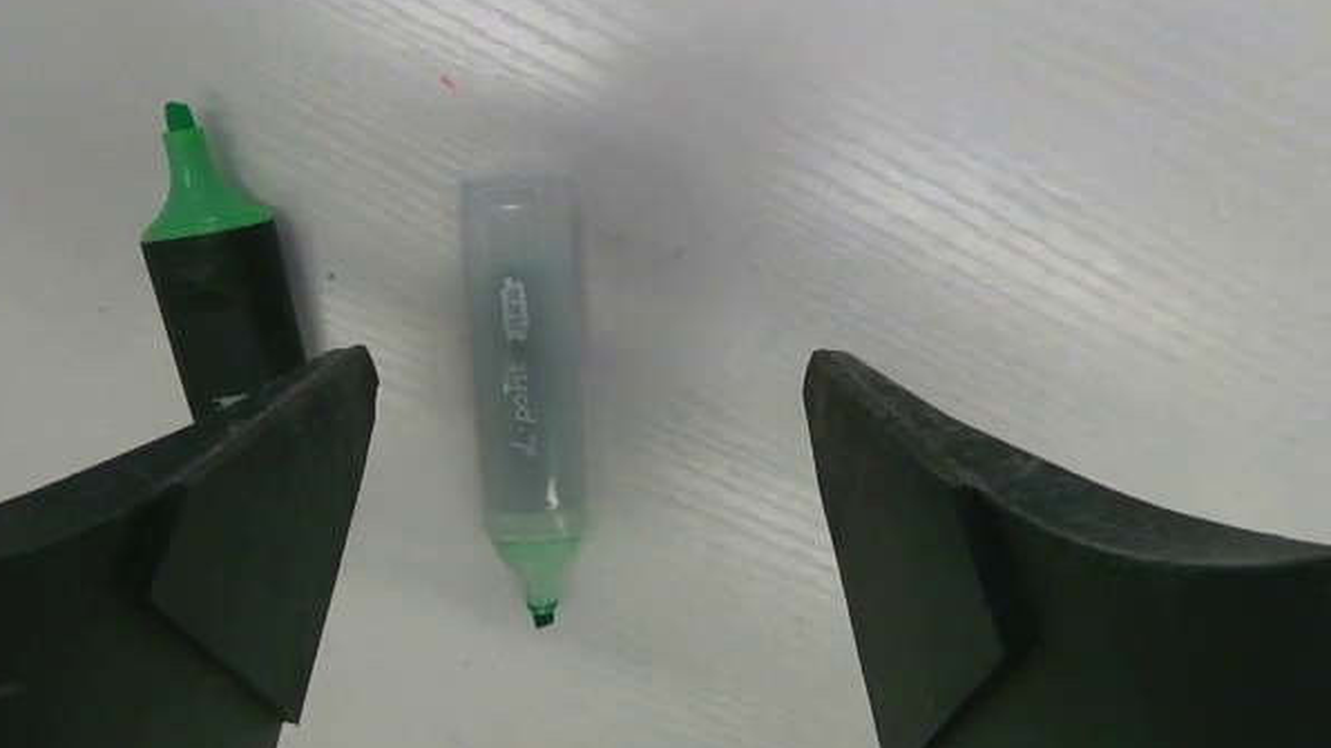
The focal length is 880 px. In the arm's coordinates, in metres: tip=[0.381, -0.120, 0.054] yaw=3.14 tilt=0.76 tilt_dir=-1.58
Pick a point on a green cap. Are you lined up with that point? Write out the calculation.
Green cap: pixel (206, 204)
Where the gripper would land if it went straight down: (596, 318)
Gap right in the picture ≈ -0.079 m
Gap up in the picture ≈ 0.026 m
Picture right, in the arm's axes = (cos(yaw), sin(yaw)) = (cos(3.14), sin(3.14)) = (-1.000, 0.002)
Picture up, in the arm's axes = (-sin(yaw), cos(yaw)) = (-0.002, -1.000)
Move = gap right * picture right + gap up * picture up = -0.079 * (-1.000, 0.002) + 0.026 * (-0.002, -1.000) = (0.079, -0.026) m
New position = tip + move = (0.381, -0.120) + (0.079, -0.026) = (0.460, -0.146) m
Distance to move = sqrt(0.079^2 + (-0.026)^2) = 0.083 m
Lined up (within 0.02 m)? 0.083 >= 0.02, so no
